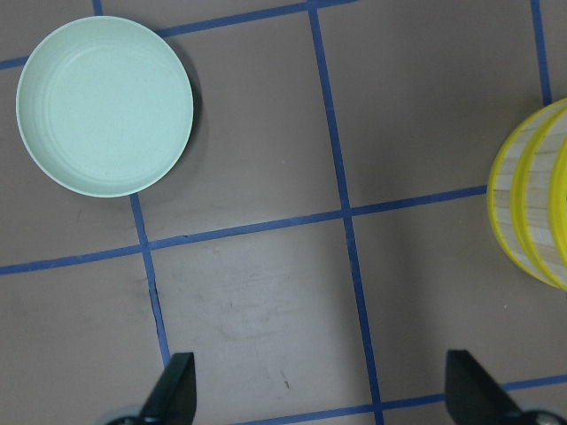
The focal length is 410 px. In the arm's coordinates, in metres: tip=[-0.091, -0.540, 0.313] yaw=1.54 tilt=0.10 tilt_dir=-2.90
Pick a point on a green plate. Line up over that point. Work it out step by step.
Green plate: pixel (104, 96)
Going straight down, the gripper lands at: (306, 258)
Offset right in the image ~ -0.228 m
Offset up in the image ~ 0.191 m
Image right, in the arm's axes = (cos(yaw), sin(yaw)) = (cos(1.54), sin(1.54)) = (0.031, 1.000)
Image up, in the arm's axes = (-sin(yaw), cos(yaw)) = (-1.000, 0.031)
Move = offset right * image right + offset up * image up = -0.228 * (0.031, 1.000) + 0.191 * (-1.000, 0.031) = (-0.198, -0.222) m
New position = tip + move = (-0.091, -0.540) + (-0.198, -0.222) = (-0.289, -0.762) m
Distance to move = sqrt((-0.198)**2 + (-0.222)**2) = 0.297 m
Lined up before moving (within 0.02 m)? 0.297 >= 0.02, so no
